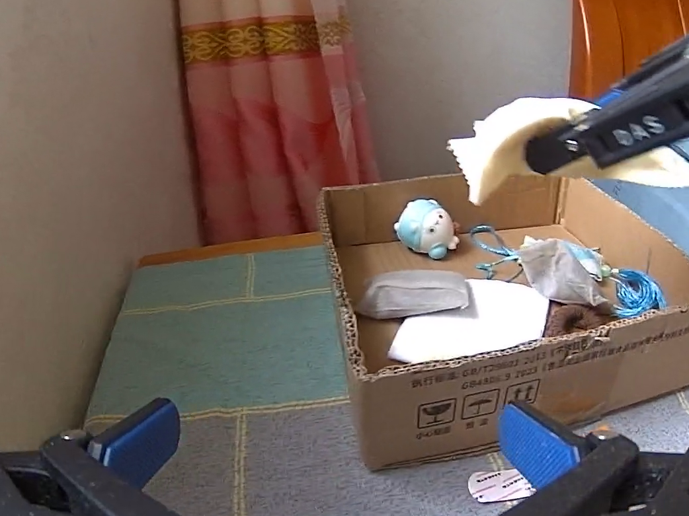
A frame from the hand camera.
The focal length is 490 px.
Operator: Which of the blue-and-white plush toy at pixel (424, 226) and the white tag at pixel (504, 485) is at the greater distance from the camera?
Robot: The blue-and-white plush toy
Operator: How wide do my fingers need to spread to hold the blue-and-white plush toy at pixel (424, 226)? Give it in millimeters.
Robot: 53 millimeters
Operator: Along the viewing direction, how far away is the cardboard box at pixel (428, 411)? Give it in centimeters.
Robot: 23.8 centimeters
